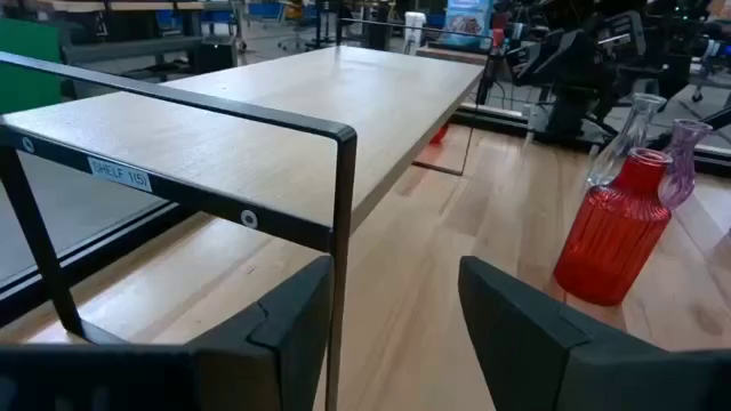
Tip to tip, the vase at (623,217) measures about 13.1 cm.
